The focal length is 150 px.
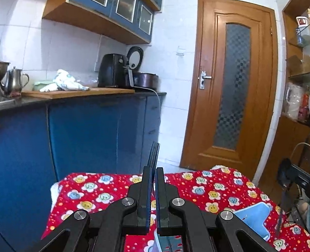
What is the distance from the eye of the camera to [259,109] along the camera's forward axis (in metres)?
1.251

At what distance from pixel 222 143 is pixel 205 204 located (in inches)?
49.52

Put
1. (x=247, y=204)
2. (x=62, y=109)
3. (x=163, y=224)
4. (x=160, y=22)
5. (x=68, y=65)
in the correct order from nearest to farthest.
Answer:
(x=163, y=224)
(x=247, y=204)
(x=62, y=109)
(x=68, y=65)
(x=160, y=22)

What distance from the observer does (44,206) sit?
47.3 cm

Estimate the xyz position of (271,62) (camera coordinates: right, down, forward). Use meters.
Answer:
(1.136, -0.631, 1.100)

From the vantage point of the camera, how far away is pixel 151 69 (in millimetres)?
1590

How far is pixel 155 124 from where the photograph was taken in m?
1.530

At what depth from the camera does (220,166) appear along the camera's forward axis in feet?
1.810

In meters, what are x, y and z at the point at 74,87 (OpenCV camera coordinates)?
(-0.344, -0.168, 0.583)

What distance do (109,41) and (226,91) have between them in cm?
124.9

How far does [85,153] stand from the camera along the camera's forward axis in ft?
2.300

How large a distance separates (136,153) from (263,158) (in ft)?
4.213

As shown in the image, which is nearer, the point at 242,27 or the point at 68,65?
the point at 68,65

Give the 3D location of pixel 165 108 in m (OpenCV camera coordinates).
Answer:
(0.106, -0.189, 1.621)

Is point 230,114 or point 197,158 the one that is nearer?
point 230,114

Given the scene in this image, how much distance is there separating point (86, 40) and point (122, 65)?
414 millimetres

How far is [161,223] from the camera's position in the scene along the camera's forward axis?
0.216 ft

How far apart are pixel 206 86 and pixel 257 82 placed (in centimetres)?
52.5

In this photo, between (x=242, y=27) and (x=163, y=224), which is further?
(x=242, y=27)

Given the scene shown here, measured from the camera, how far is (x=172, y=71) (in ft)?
4.961

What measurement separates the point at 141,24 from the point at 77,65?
712 millimetres

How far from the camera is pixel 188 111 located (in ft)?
4.978

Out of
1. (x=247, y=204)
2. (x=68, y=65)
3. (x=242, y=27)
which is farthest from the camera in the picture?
(x=242, y=27)
